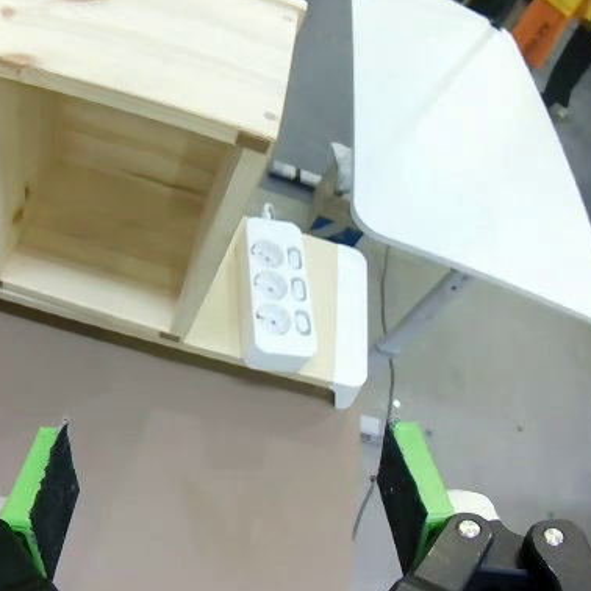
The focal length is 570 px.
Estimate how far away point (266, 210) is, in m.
0.716
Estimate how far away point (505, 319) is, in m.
2.083
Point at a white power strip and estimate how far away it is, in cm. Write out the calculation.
Location: (277, 307)
Endpoints: (242, 295), (310, 293)
Apparent size = sqrt((310 - 242)^2 + (295 - 293)^2) = 68 px
Physical size ≈ 7.5 cm
Depth = focal length * physical size / apparent size = 570 * 7.5 / 68 = 62.9 cm
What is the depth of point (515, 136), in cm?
116.4
